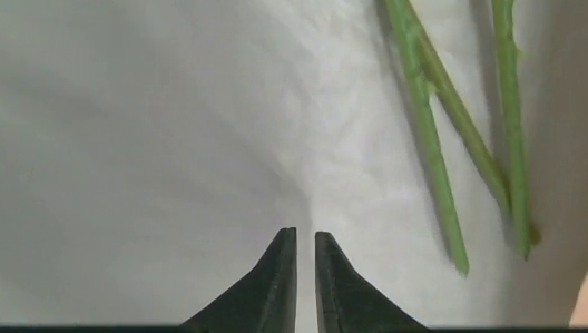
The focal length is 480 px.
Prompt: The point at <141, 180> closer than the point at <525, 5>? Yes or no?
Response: No

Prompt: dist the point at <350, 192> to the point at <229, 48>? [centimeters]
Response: About 6.3 centimetres

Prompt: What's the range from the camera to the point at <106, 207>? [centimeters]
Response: About 17.8 centimetres

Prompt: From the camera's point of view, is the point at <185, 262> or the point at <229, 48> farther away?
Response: The point at <185, 262>

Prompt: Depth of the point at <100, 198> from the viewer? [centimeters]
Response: About 17.6 centimetres

